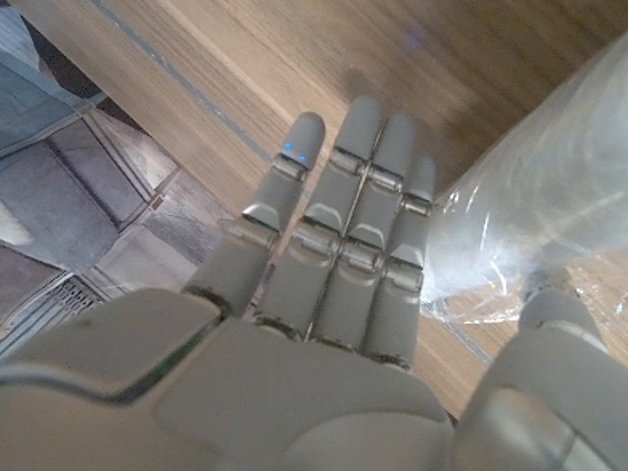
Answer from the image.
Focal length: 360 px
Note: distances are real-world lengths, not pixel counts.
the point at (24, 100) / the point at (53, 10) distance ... 20.3 cm
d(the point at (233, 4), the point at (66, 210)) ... 49.2 cm
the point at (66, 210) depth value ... 59.0 cm
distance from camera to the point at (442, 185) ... 18.1 cm
